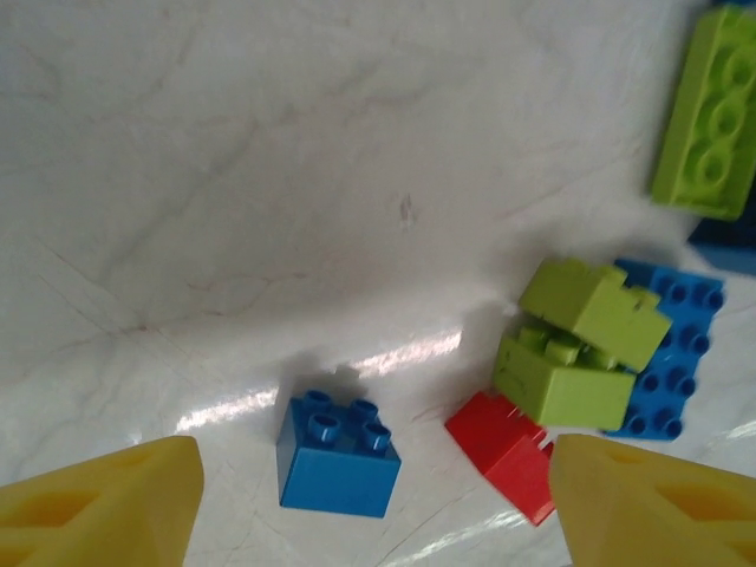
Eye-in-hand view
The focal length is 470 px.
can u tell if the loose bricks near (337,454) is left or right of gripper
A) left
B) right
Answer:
A
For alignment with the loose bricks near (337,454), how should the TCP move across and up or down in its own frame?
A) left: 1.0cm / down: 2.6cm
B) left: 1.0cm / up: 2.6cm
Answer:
A
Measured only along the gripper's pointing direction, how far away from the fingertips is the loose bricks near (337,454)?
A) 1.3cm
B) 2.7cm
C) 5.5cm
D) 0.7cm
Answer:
B
